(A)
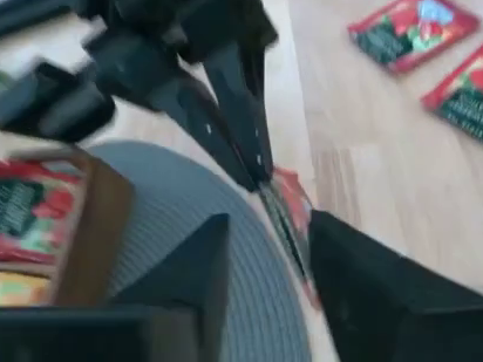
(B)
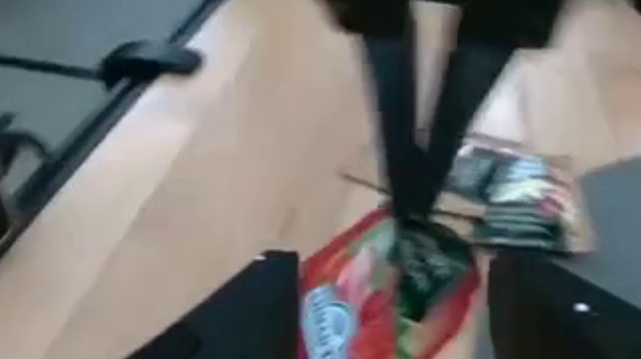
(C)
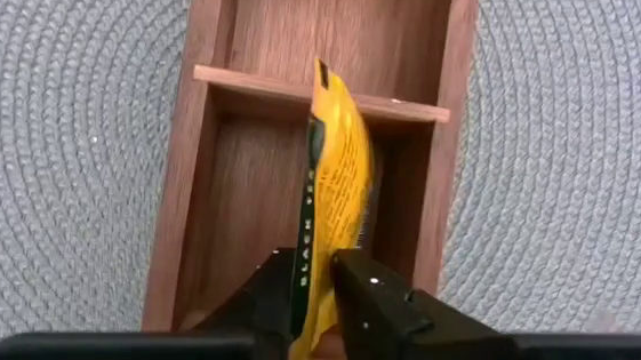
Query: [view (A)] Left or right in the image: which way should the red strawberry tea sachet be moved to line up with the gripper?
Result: Right
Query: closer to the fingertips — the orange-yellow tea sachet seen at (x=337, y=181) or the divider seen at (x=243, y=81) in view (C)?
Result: The orange-yellow tea sachet
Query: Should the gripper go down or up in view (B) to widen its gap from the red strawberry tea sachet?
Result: Up
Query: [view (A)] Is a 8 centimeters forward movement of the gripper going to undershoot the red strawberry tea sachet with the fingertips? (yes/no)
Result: Yes
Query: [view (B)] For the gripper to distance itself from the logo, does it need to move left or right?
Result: Right
